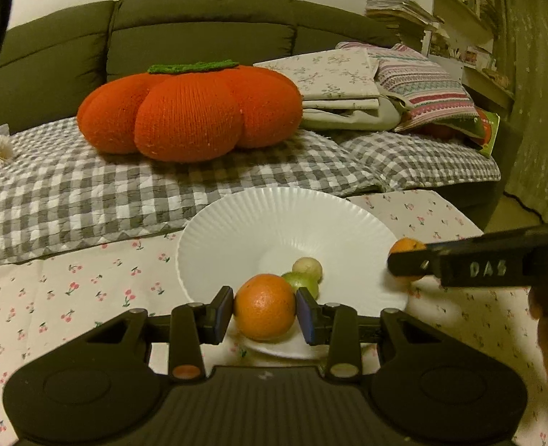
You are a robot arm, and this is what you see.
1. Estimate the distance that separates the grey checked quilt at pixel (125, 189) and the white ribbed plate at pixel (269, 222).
6.9 inches
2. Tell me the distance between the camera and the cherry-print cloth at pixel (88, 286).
8.6 inches
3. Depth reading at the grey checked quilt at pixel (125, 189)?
11.0 inches
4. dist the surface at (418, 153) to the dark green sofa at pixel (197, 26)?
27.4 inches
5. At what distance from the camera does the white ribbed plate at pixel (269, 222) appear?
11.8 inches
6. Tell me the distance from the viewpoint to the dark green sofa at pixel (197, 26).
24.5 inches
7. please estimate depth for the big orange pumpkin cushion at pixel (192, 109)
10.6 inches
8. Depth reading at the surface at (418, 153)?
19.2 inches
